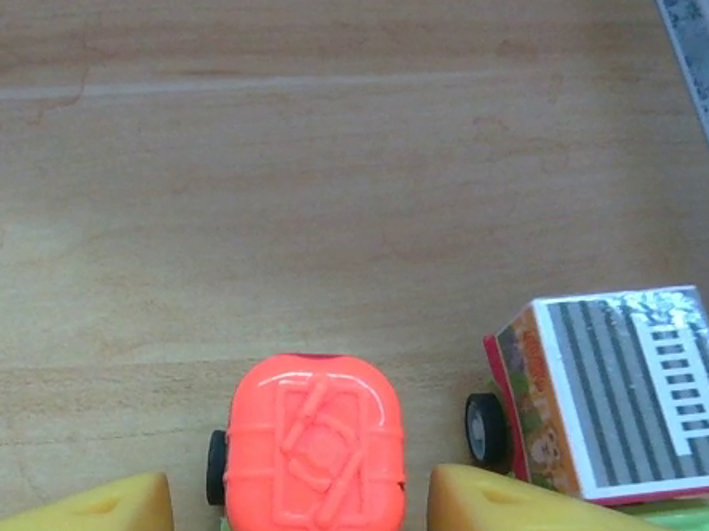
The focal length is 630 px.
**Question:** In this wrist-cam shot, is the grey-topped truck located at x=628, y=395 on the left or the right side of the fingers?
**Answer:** right

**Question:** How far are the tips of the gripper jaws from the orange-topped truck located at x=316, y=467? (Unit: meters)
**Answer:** roughly 0.013m

